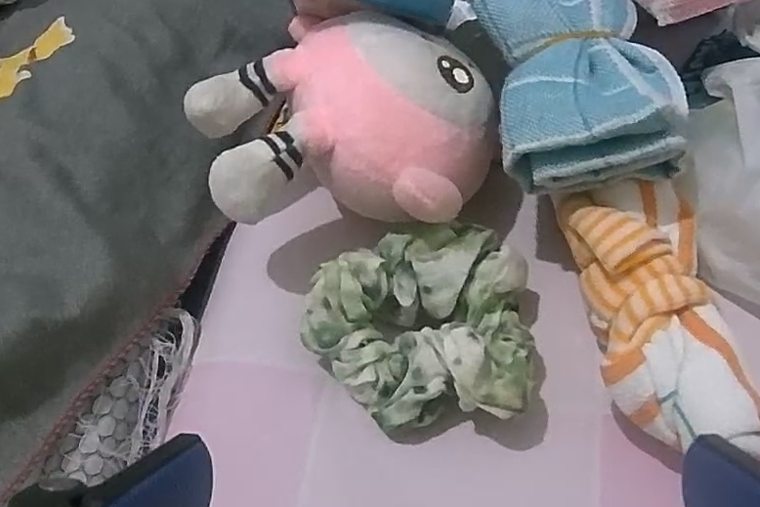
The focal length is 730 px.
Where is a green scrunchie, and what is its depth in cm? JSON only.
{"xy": [419, 326], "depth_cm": 26.4}
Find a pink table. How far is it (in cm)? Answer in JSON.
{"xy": [441, 485], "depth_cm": 24.0}
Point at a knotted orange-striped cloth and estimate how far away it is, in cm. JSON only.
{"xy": [665, 328], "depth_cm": 23.6}
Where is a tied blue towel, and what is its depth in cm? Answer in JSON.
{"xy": [577, 74], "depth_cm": 26.4}
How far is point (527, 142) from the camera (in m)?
0.252
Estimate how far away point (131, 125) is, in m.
0.298
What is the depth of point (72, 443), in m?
0.230
